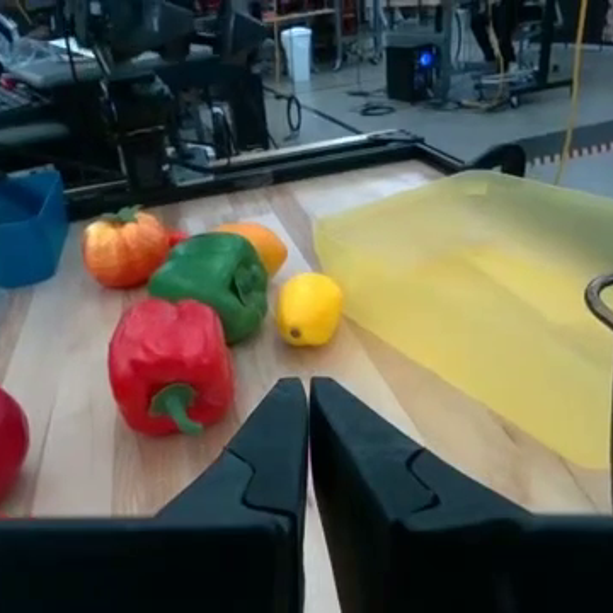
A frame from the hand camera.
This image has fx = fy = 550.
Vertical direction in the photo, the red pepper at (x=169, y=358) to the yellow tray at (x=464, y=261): up.
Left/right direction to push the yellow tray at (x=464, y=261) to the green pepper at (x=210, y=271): left.
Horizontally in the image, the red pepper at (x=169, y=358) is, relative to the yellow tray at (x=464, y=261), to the left.
